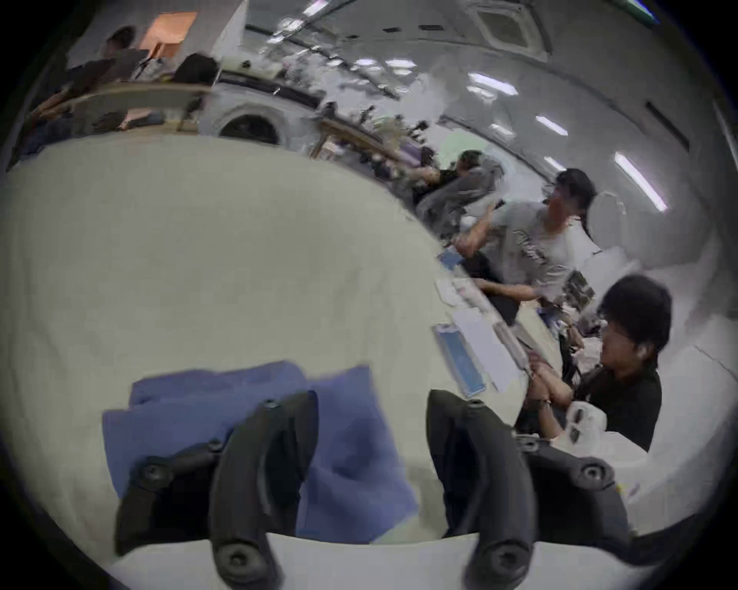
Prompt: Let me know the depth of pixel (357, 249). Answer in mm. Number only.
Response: 444

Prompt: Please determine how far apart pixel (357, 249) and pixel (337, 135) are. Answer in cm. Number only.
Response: 107.6

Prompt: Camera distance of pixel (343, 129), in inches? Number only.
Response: 40.9

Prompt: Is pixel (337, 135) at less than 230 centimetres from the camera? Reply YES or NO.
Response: YES

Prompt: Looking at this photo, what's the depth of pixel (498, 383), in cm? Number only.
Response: 37.6

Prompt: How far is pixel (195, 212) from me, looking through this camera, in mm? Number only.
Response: 259

